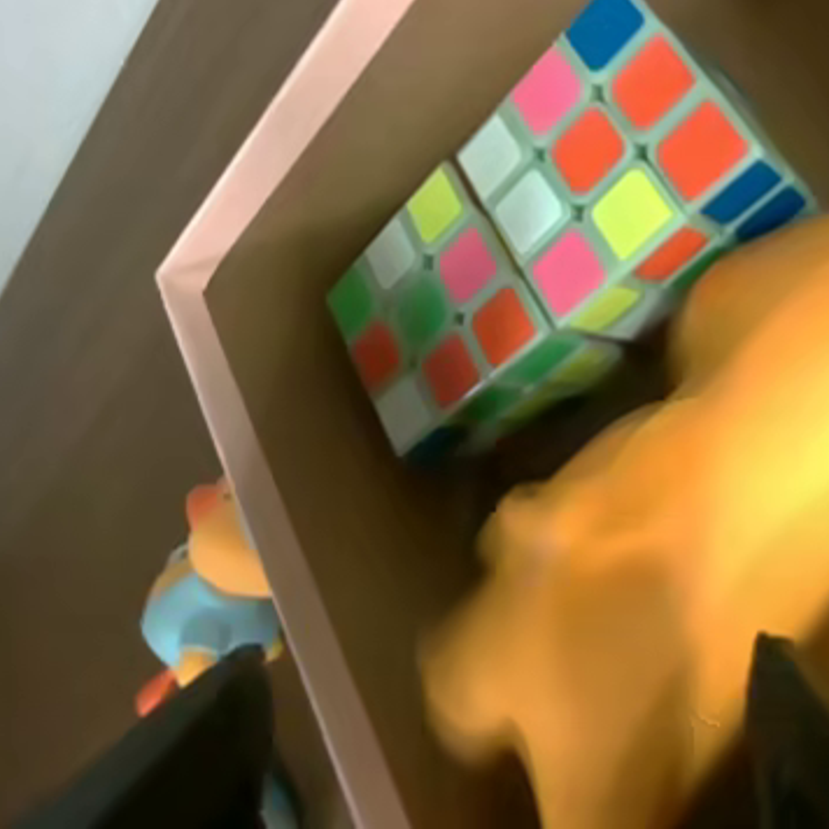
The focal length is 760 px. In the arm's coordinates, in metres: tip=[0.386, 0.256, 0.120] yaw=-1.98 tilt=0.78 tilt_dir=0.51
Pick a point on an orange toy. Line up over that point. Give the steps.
Orange toy: pixel (695, 539)
Spot straight below the gripper: (678, 601)
Offset right in the image: about 0.002 m
Offset up in the image: about 0.012 m
Image right, in the arm's axes = (cos(yaw), sin(yaw)) = (cos(-1.98), sin(-1.98)) = (-0.398, -0.917)
Image up, in the arm's axes = (-sin(yaw), cos(yaw)) = (0.917, -0.398)
Move = offset right * image right + offset up * image up = 0.002 * (-0.398, -0.917) + 0.012 * (0.917, -0.398) = (0.010, -0.007) m
Goal = tip + move = (0.386, 0.256) + (0.010, -0.007) = (0.396, 0.249) m
Distance to move = sqrt(0.010^2 + (-0.007)^2) = 0.012 m
Lined up before the move (within 0.02 m)? 0.012 < 0.02, so yes
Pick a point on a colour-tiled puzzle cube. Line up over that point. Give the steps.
Colour-tiled puzzle cube: pixel (466, 362)
Spot straight below the gripper: (678, 601)
Offset right in the image: about -0.062 m
Offset up in the image: about 0.048 m
Image right, in the arm's axes = (cos(yaw), sin(yaw)) = (cos(-1.98), sin(-1.98)) = (-0.398, -0.917)
Image up, in the arm's axes = (-sin(yaw), cos(yaw)) = (0.917, -0.398)
Move = offset right * image right + offset up * image up = -0.062 * (-0.398, -0.917) + 0.048 * (0.917, -0.398) = (0.069, 0.038) m
Goal = tip + move = (0.386, 0.256) + (0.069, 0.038) = (0.455, 0.294) m
Distance to move = sqrt(0.069^2 + 0.038^2) = 0.079 m
Lined up before the move (within 0.02 m)? 0.079 >= 0.02, so no
